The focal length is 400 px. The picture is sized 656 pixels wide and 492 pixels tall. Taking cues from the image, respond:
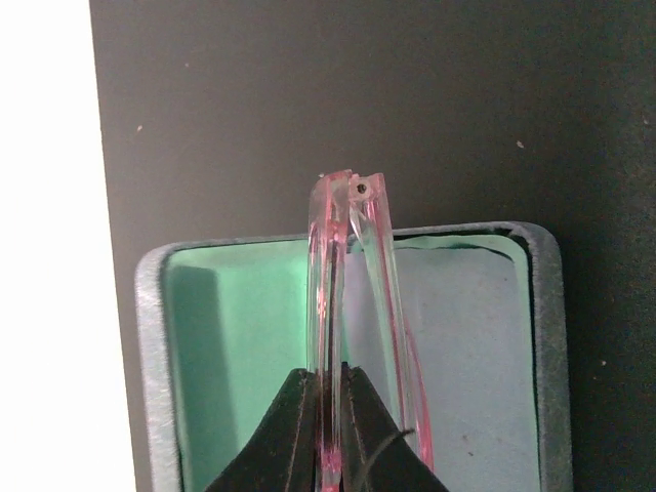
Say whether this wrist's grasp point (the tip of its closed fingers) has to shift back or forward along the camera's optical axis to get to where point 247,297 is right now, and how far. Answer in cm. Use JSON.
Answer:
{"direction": "forward", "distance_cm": 2.7}

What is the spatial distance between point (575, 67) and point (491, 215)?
4.1 cm

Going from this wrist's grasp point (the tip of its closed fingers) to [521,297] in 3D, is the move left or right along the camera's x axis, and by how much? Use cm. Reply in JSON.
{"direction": "right", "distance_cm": 4.8}

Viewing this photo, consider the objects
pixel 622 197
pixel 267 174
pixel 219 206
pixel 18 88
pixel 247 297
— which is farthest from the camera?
pixel 18 88

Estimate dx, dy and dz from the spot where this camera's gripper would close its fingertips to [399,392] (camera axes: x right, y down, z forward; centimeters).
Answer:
(2.4, 1.7, 4.5)

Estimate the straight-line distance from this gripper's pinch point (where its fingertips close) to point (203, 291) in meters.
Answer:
0.043

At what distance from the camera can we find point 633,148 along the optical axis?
8.9 centimetres

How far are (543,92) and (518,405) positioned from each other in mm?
85

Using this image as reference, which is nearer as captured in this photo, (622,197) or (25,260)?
(622,197)

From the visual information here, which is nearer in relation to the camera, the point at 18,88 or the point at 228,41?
the point at 228,41

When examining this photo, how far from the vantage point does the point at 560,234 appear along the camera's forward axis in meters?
0.102

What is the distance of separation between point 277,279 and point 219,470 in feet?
0.186

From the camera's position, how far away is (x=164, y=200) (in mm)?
315

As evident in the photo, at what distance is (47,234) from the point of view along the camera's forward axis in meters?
0.433

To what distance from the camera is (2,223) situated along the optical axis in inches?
16.05

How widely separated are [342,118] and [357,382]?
0.108 m

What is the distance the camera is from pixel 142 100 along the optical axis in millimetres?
332

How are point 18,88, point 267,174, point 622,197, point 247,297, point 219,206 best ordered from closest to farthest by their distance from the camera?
point 622,197 < point 247,297 < point 267,174 < point 219,206 < point 18,88

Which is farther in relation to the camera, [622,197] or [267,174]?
[267,174]

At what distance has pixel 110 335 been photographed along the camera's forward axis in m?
0.478

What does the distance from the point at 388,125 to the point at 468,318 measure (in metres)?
0.070

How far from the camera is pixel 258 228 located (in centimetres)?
21.2

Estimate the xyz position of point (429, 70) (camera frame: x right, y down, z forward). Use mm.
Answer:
(32, -56, 126)

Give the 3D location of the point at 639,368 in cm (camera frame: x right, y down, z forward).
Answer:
(7.2, 2.8, 9.2)

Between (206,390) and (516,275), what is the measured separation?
0.090 meters

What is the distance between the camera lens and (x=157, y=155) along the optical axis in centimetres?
31.9

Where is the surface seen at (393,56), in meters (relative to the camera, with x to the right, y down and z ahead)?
(0.022, -0.065, 0.136)
